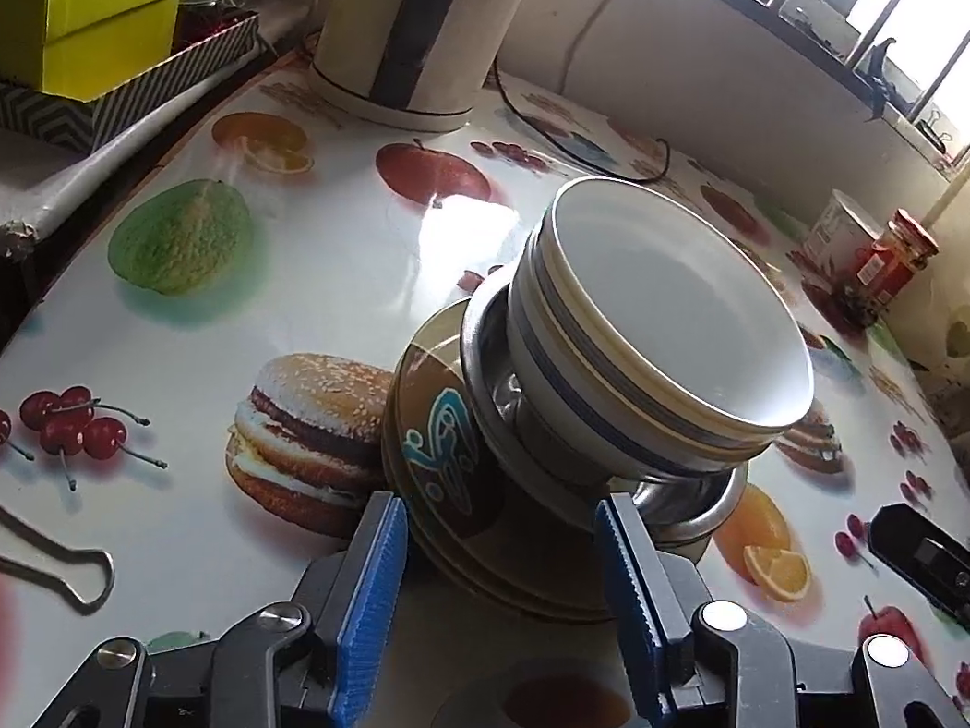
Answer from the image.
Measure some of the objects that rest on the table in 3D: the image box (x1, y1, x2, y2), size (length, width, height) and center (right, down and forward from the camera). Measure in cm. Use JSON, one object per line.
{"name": "brown plate", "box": [381, 397, 599, 624], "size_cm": [10.3, 2.2, 2.8], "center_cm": [-1.0, 6.6, 19.4]}

